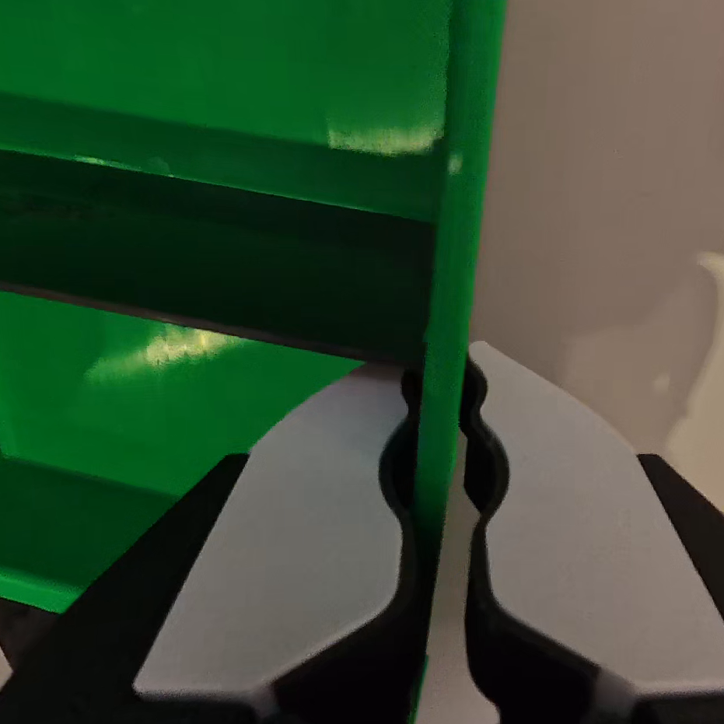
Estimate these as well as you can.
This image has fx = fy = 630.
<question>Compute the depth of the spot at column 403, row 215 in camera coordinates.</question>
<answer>I'd estimate 16.5 cm.</answer>
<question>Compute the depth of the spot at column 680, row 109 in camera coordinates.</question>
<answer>I'd estimate 14.0 cm.</answer>
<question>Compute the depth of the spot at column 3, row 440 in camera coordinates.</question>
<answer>I'd estimate 25.0 cm.</answer>
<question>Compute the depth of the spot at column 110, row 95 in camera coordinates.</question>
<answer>I'd estimate 18.2 cm.</answer>
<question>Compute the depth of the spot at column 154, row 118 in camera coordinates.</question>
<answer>I'd estimate 18.0 cm.</answer>
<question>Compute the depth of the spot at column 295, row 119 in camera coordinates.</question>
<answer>I'd estimate 16.7 cm.</answer>
